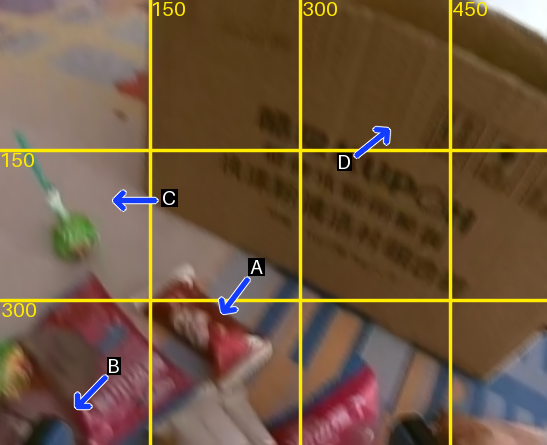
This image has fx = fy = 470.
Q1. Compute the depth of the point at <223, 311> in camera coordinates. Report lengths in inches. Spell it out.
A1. Nine inches

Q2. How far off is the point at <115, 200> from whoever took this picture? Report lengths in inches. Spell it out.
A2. Eleven inches

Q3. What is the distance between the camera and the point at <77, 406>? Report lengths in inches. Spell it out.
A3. Seven inches

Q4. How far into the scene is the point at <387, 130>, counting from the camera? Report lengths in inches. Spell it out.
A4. Seven inches

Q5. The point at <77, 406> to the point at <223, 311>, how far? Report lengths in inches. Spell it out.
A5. Three inches

